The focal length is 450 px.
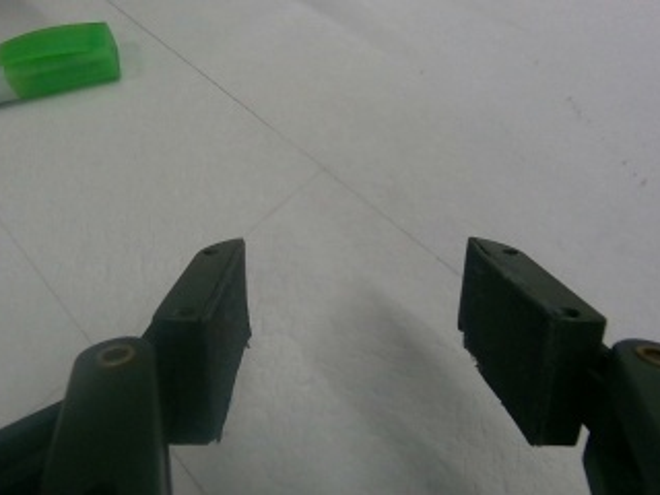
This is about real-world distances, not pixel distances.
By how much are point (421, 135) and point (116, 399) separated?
0.140 meters

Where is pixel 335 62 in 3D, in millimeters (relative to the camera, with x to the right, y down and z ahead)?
(2, -76, 184)

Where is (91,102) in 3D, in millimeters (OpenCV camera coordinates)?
(-95, -58, 174)

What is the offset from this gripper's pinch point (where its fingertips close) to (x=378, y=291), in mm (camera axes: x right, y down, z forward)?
(10, 7, 27)

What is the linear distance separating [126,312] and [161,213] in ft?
0.117

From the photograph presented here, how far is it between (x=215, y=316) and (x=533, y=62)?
17.3 centimetres

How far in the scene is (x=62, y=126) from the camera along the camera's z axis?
0.169 meters

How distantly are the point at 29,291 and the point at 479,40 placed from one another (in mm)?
195

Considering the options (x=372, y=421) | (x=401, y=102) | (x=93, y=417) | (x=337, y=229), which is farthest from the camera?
(x=401, y=102)

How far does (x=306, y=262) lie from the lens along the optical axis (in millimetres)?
143

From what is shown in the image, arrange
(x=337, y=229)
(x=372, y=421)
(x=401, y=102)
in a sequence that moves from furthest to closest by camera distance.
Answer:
(x=401, y=102) → (x=337, y=229) → (x=372, y=421)

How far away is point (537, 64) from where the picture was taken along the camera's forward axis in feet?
0.602

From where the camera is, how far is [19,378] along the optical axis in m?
0.126

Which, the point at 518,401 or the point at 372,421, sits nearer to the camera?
the point at 518,401

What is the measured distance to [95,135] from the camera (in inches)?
6.56

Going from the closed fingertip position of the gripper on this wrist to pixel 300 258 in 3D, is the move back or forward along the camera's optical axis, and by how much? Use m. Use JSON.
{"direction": "forward", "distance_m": 0.031}

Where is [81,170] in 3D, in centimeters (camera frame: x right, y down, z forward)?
(-9.0, -2.8, 15.9)

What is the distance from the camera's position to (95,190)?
15.5cm

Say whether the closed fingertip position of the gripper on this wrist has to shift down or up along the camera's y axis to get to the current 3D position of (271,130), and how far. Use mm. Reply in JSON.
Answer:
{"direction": "up", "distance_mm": 50}

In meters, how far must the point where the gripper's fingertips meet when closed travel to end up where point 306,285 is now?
0.031

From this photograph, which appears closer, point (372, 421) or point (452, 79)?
point (372, 421)

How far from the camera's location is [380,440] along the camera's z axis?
0.395ft

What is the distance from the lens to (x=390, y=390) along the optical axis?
12.6 cm

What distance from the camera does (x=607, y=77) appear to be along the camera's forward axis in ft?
0.593

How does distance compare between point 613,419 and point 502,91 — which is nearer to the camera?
point 613,419

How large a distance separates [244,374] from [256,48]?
0.135m

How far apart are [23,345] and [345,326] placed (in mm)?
97
